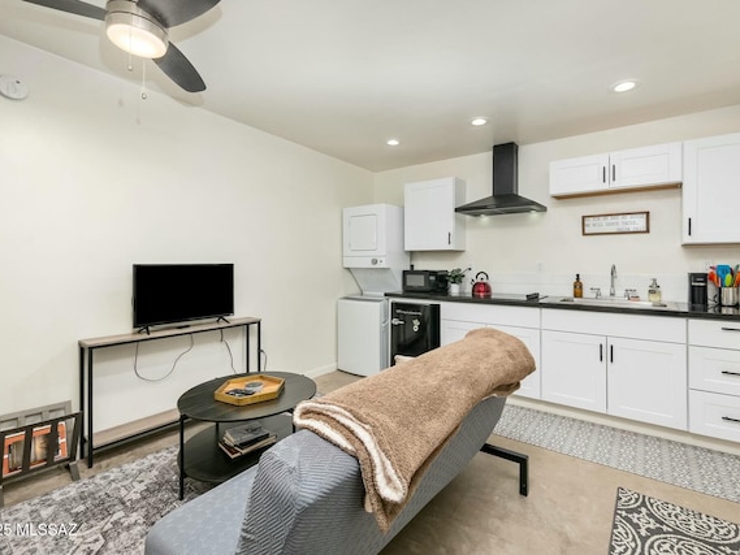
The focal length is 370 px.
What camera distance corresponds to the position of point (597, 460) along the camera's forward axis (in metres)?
2.41

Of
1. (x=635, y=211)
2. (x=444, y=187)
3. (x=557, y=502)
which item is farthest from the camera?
(x=444, y=187)

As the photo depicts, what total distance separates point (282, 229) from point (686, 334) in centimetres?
349

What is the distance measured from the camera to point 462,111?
10.0 feet

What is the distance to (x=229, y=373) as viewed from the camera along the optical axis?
339 cm

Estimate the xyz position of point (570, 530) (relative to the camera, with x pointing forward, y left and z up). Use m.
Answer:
(1.77, -0.97, -1.23)

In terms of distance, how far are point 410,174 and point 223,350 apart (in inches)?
121

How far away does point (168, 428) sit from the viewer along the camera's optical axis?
285 cm

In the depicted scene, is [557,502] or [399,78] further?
[399,78]

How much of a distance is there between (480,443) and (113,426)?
2513mm

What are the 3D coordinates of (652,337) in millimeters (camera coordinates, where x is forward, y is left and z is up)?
(2663, -2077, -439)

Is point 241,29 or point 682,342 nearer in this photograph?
point 241,29

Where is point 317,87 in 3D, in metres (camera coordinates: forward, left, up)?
(2.70, 0.38, 1.38)

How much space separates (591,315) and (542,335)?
418mm

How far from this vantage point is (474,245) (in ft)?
14.0

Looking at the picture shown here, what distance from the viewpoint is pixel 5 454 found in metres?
2.11

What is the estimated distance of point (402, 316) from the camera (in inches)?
156

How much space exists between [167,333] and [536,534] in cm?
261

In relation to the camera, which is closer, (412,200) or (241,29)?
(241,29)

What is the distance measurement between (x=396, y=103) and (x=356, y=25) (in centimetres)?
96

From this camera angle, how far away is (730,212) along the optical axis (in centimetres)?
267

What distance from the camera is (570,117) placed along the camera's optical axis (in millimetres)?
3147

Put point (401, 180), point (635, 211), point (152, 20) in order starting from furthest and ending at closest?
point (401, 180) > point (635, 211) > point (152, 20)
